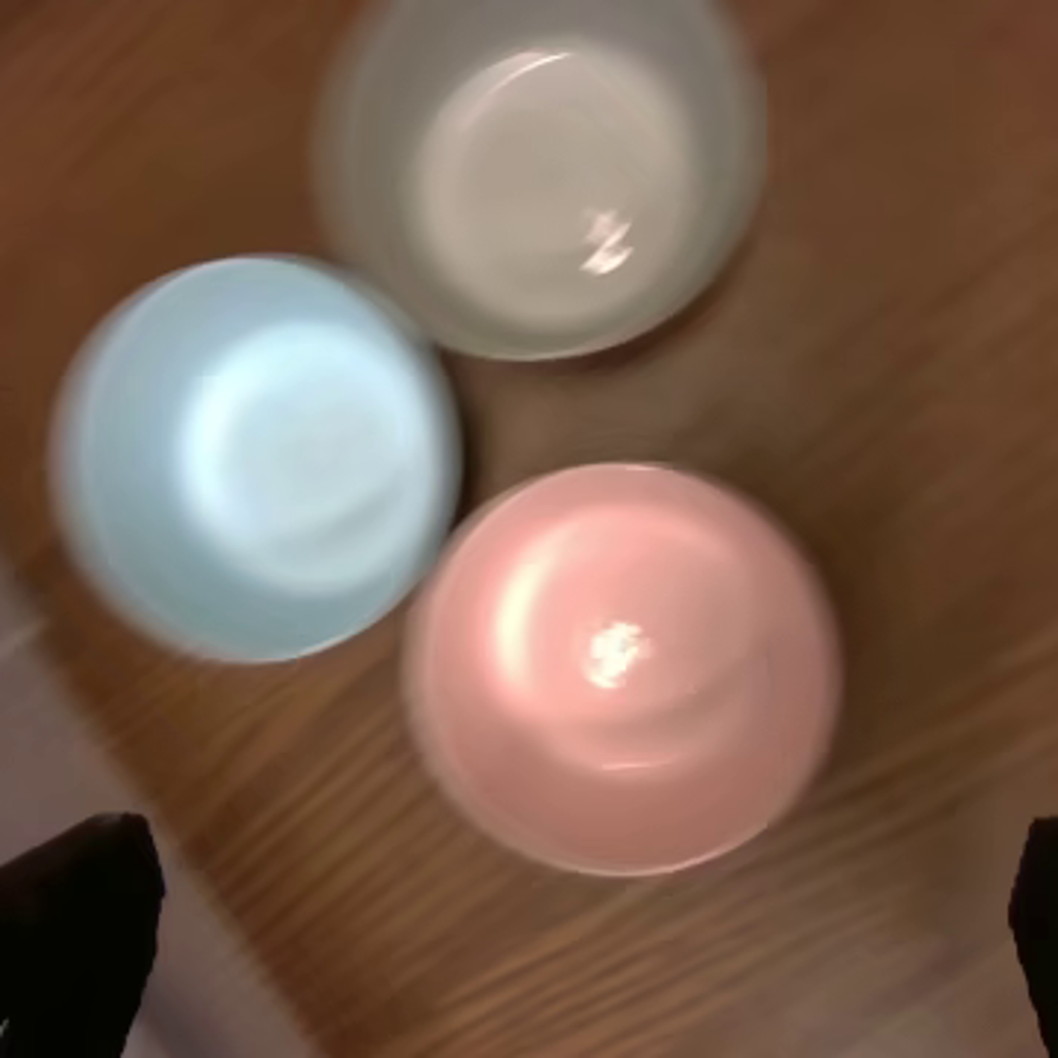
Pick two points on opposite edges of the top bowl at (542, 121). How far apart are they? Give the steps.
True size: about 15.2 cm
Opposite edges: (321, 179), (759, 179)
Size in pixels = 759 - 321 = 438 px
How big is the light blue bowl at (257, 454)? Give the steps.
True size: about 13.4 cm
Opposite edges: (110, 315), (397, 601)
Size in pixels = sqrt((397 - 110)^2 + (601 - 315)^2) = 405 px
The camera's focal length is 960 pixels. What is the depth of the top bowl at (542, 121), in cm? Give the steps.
Depth = focal length * true size / size in pixels = 960 * 15.2 / 438 = 33.3 cm
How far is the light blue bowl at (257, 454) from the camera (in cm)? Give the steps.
Depth = focal length * true size / size in pixels = 960 * 13.4 / 405 = 31.8 cm
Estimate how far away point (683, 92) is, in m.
0.32
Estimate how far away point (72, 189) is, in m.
0.35
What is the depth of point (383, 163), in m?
0.33
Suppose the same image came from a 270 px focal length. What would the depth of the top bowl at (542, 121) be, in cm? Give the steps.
Depth = focal length * true size / size in pixels = 270 * 15.2 / 438 = 9.4 cm
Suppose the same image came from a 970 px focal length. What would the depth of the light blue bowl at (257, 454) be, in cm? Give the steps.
Depth = focal length * true size / size in pixels = 970 * 13.4 / 405 = 32.1 cm
